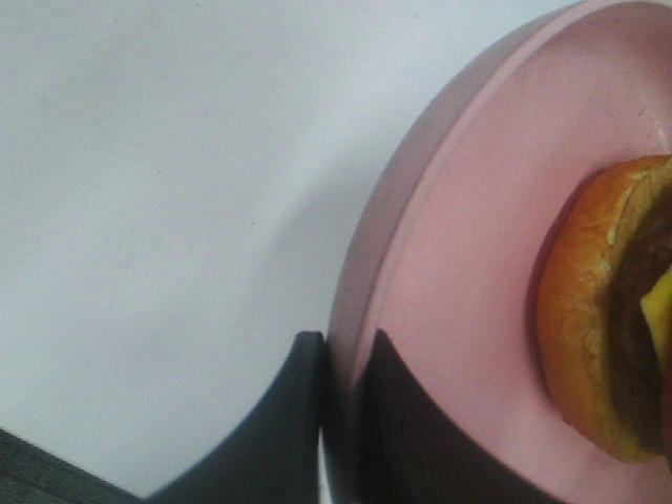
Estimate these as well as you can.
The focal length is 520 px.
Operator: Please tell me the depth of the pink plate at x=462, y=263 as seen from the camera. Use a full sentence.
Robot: The photo places the pink plate at x=462, y=263 at a depth of 0.152 m.
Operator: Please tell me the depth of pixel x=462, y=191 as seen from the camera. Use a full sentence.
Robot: The photo places pixel x=462, y=191 at a depth of 0.148 m.
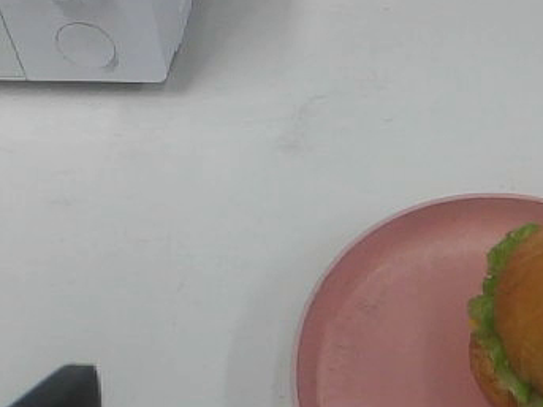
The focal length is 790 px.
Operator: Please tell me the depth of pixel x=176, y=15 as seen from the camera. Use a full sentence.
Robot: The photo places pixel x=176, y=15 at a depth of 0.540 m.
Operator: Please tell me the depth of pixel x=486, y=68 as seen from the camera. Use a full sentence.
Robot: The photo places pixel x=486, y=68 at a depth of 0.542 m.
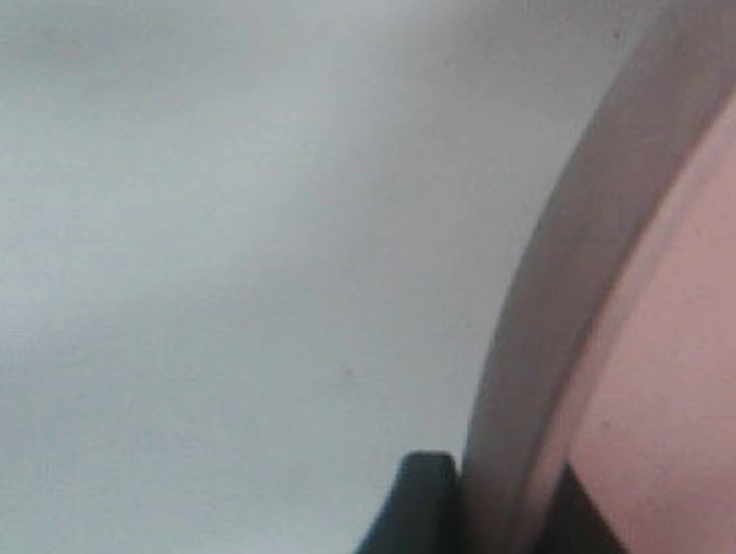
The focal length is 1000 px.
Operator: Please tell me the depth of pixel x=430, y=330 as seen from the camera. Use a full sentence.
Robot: The photo places pixel x=430, y=330 at a depth of 0.231 m.
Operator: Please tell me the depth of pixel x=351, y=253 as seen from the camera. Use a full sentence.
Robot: The photo places pixel x=351, y=253 at a depth of 0.215 m.
